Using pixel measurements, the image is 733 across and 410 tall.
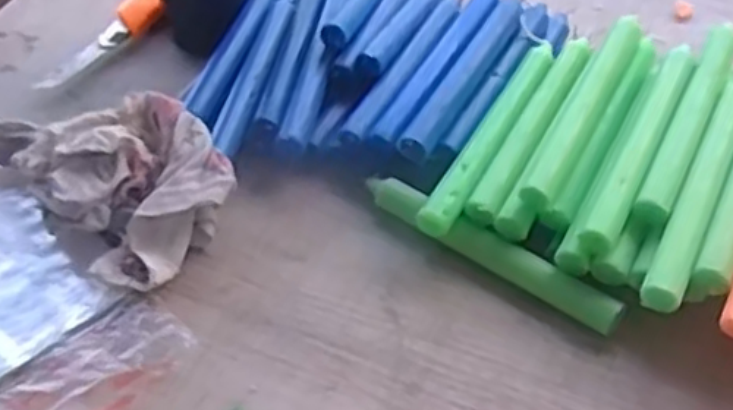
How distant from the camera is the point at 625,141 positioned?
19.33 inches

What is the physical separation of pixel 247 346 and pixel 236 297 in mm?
34

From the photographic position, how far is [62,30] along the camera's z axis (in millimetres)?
712

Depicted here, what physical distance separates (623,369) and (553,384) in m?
0.04

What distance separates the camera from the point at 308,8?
633mm

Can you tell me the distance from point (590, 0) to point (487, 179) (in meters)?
0.22

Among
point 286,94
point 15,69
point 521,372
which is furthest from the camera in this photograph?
point 15,69

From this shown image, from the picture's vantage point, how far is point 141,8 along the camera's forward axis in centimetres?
67.8

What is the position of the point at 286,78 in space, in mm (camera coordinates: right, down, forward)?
(-52, -82, 587)

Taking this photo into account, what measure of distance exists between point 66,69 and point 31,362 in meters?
0.26

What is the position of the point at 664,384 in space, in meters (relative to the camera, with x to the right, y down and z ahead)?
(0.148, 0.089, 0.440)

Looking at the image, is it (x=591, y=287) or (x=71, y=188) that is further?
(x=71, y=188)

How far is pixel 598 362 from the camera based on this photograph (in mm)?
452

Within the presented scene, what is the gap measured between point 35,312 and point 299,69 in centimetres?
22.1

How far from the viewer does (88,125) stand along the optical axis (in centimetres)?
53.3

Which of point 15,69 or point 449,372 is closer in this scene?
point 449,372

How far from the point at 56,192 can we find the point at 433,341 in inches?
9.06

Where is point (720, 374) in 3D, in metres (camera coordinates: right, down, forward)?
(0.177, 0.085, 0.442)

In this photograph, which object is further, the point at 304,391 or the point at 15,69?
the point at 15,69

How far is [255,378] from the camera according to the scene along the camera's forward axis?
1.546 feet

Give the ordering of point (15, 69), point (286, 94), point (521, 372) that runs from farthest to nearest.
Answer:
point (15, 69), point (286, 94), point (521, 372)

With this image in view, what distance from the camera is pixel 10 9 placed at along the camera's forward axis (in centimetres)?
73.7

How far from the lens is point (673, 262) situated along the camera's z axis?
433mm
